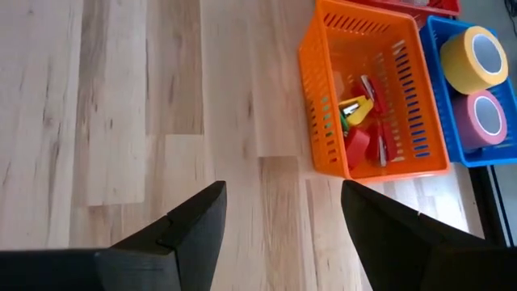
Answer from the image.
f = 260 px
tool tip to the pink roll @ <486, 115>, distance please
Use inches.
11.0in.

